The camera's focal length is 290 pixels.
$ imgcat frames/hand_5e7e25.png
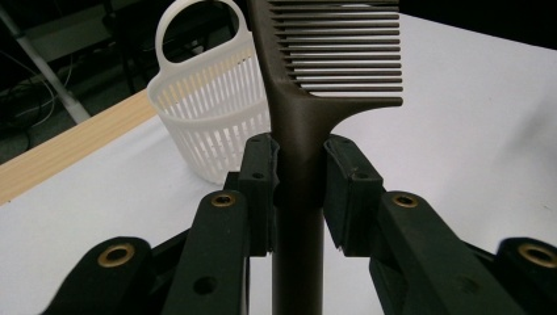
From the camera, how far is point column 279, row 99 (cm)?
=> About 9.5 centimetres from the camera.
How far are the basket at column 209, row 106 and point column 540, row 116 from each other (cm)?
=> Close to 35.9 centimetres.
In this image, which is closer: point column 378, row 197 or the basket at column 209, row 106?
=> The closer one is point column 378, row 197.
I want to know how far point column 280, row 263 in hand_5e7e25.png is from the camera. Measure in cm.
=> About 10.1 centimetres.
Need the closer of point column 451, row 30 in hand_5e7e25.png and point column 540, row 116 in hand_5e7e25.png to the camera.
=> Closer: point column 540, row 116 in hand_5e7e25.png
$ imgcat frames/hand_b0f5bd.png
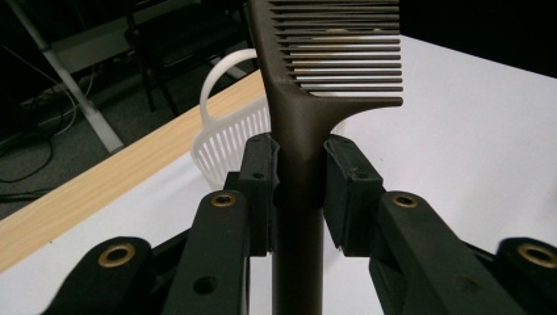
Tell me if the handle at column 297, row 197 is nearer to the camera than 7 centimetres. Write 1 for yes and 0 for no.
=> 0
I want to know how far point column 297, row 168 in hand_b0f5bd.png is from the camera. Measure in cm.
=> About 9.6 centimetres from the camera.
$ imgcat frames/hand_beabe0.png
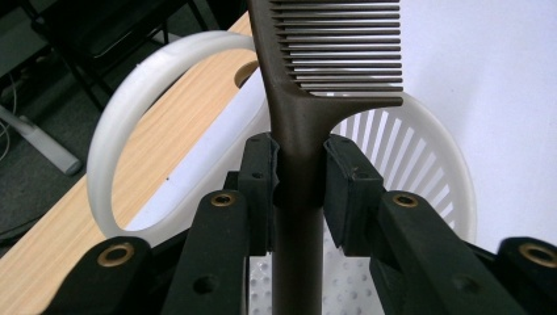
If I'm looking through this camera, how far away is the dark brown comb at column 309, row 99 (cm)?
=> Roughly 9.8 centimetres.
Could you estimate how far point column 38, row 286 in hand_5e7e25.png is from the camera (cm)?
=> 22.3 centimetres or so.
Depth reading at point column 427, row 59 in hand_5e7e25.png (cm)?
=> Roughly 39.9 centimetres.
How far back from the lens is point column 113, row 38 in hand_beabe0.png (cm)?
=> Estimated at 83.4 centimetres.
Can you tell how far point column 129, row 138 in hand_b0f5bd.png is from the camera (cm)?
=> Point column 129, row 138 in hand_b0f5bd.png sits about 137.7 centimetres away.
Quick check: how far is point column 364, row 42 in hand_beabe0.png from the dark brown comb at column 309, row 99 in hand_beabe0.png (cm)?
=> Around 2.9 centimetres.
